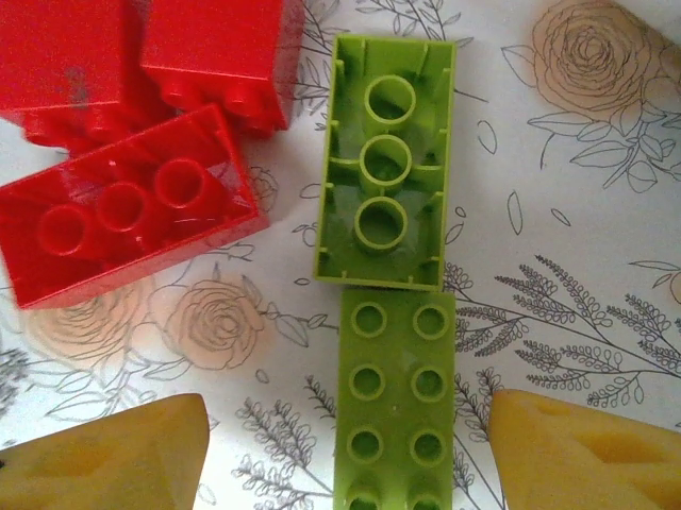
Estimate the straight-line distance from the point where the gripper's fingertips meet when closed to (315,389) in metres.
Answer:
0.03

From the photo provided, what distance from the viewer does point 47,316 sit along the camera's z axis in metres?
0.12

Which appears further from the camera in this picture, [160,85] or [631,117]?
[631,117]

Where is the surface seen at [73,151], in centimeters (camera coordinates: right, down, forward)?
(-7.5, -2.9, 11.4)

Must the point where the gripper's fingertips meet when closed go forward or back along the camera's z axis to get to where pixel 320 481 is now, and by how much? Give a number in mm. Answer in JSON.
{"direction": "forward", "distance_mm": 25}

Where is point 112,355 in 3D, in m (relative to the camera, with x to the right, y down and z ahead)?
(-0.069, 0.030, 0.122)

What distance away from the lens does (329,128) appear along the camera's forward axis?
0.10 meters

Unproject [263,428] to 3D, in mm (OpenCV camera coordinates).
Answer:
(-23, 50, 120)

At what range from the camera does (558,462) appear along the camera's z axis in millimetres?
66

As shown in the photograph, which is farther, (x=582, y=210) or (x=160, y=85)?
(x=582, y=210)

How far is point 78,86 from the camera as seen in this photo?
0.10 metres

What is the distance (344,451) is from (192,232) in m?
0.07

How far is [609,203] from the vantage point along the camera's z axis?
12.4 centimetres

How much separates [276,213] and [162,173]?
0.111 ft

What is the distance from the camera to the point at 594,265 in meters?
0.12

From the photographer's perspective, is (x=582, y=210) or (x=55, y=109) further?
(x=582, y=210)

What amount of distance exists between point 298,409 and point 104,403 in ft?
0.19

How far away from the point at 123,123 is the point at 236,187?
3.3 centimetres

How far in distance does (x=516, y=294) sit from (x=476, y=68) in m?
0.07

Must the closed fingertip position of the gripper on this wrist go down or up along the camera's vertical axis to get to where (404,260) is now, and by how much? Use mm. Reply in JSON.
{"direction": "up", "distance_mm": 34}

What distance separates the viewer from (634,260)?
0.12m

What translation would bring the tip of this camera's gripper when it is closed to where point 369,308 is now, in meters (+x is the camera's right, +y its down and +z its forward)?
(0.006, -0.021, 0.017)

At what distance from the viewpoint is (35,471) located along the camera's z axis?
61 mm

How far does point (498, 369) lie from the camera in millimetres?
120
